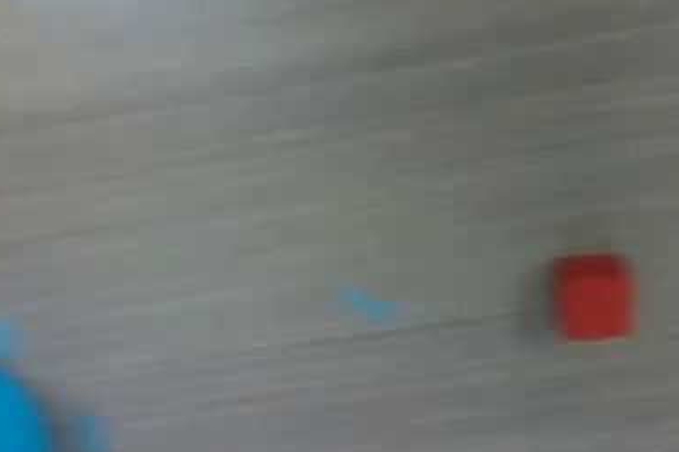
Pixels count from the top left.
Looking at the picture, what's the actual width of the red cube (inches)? 1.1
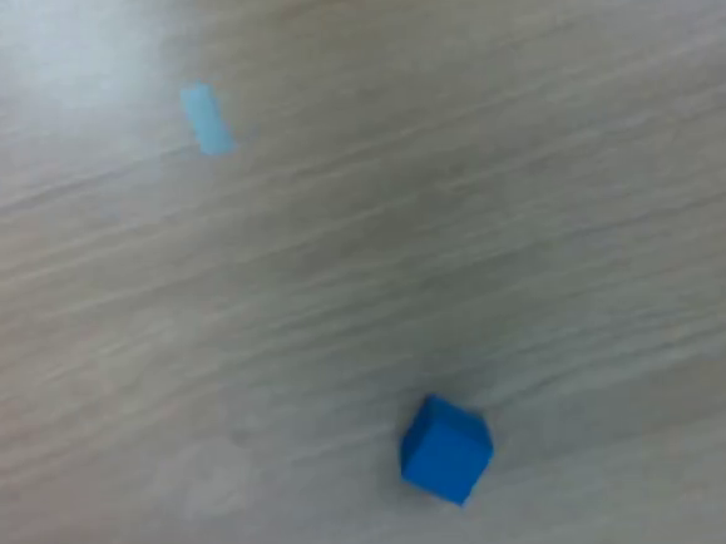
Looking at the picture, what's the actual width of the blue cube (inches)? 1.3
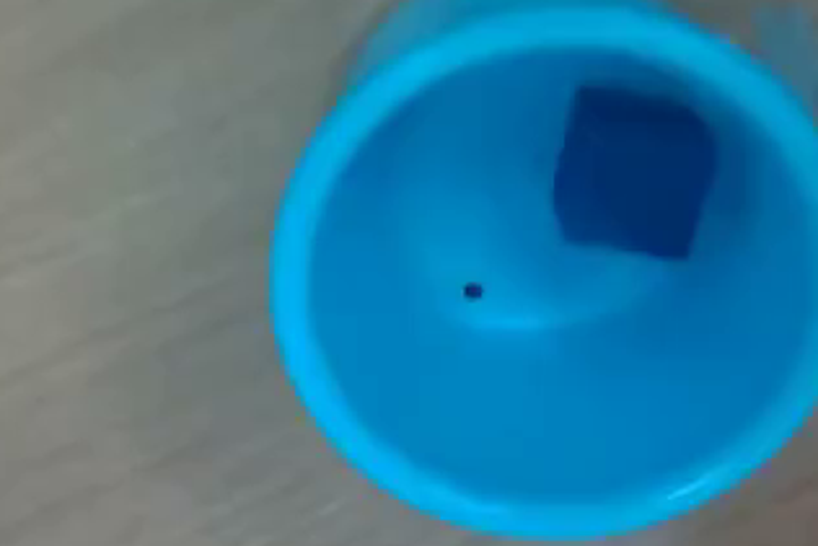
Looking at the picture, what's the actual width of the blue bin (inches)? 3.9
